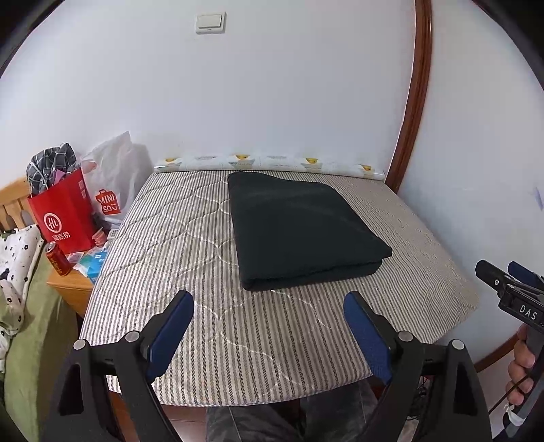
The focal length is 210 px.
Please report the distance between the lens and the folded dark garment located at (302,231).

37.5 centimeters.

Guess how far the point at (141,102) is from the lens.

51.9 centimeters.

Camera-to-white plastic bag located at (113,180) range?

52.6 centimeters.

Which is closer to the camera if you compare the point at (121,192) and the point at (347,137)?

The point at (121,192).

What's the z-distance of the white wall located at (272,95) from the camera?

59.8 centimeters.

